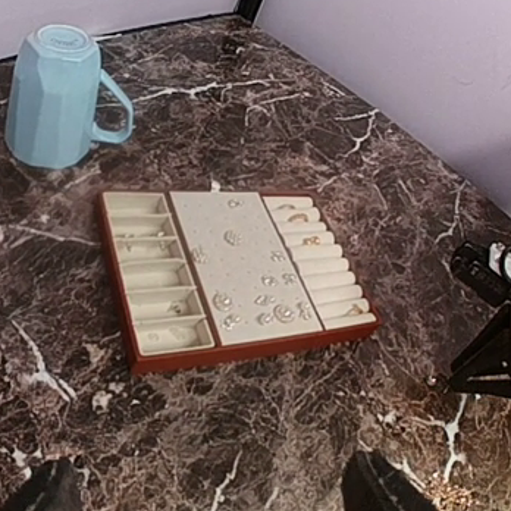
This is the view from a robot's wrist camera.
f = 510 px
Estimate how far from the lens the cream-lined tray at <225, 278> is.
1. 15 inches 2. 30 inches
1
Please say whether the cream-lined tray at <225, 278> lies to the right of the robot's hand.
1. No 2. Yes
2
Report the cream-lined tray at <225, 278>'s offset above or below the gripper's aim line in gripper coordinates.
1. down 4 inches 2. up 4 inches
1
